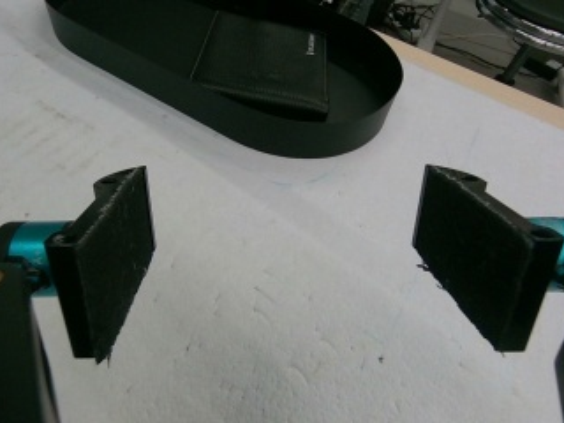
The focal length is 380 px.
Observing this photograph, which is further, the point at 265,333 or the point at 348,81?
the point at 348,81

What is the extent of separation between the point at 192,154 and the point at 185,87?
43mm

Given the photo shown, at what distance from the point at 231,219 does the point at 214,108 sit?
7.6 cm

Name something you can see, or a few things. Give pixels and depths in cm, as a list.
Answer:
- tray [339,124]: 23.2 cm

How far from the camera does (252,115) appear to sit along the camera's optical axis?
0.749 feet

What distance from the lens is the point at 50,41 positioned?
28.6 centimetres

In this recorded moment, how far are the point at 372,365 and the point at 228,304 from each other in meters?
0.071

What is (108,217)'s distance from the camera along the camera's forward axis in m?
0.081

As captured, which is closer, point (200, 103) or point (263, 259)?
point (263, 259)

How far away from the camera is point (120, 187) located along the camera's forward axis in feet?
0.296

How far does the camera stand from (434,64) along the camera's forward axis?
38.6cm

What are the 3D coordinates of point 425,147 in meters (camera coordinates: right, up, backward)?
(0.100, 0.045, -0.278)

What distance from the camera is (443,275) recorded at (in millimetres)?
104

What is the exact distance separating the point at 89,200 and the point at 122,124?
0.064m

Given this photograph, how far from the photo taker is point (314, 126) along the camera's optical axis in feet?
0.749

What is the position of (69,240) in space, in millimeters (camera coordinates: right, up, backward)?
(-40, -6, -70)

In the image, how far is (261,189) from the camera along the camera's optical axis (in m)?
0.228

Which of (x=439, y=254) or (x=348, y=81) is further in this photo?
(x=348, y=81)
